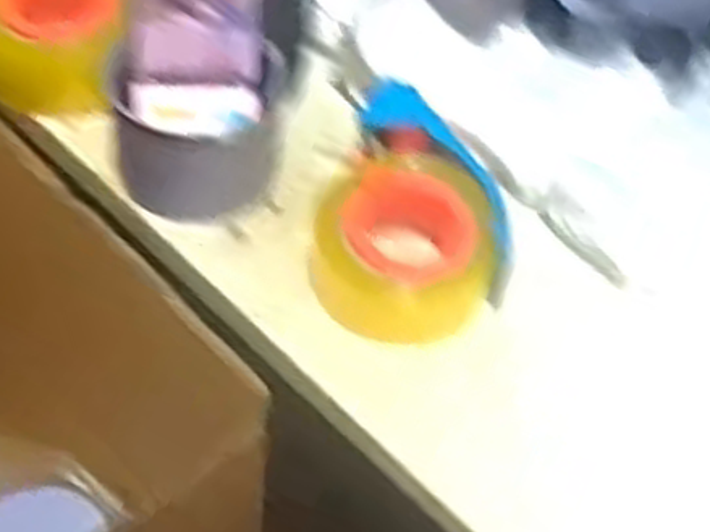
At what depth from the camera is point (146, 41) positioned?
0.712m

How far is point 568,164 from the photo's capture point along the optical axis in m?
0.752

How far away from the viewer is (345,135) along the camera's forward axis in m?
0.805

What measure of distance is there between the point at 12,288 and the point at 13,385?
0.311 ft

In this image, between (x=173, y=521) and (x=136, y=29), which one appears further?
(x=136, y=29)

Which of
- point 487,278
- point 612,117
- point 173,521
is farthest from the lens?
point 612,117

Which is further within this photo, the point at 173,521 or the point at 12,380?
the point at 12,380

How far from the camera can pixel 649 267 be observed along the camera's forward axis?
28.70 inches

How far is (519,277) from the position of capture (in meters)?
0.723

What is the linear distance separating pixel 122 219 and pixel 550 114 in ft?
0.958

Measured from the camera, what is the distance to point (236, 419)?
1.824ft

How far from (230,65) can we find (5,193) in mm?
397

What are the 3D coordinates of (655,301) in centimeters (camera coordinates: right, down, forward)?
(19.2, 2.3, 73.0)

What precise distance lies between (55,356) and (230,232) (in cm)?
43.6

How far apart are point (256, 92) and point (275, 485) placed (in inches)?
11.05

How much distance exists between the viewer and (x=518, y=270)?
2.365 feet

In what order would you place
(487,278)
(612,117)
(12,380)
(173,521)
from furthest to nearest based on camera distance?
(12,380) > (612,117) > (487,278) > (173,521)

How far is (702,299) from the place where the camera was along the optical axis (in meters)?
0.731

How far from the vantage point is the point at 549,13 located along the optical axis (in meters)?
0.809

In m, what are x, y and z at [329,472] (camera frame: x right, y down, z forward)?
(-0.017, 0.145, 0.820)

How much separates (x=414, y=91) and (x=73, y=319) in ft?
1.665

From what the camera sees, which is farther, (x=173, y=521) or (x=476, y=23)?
(x=476, y=23)

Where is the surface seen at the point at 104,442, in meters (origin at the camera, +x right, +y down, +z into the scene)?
(-0.242, 0.170, 1.141)
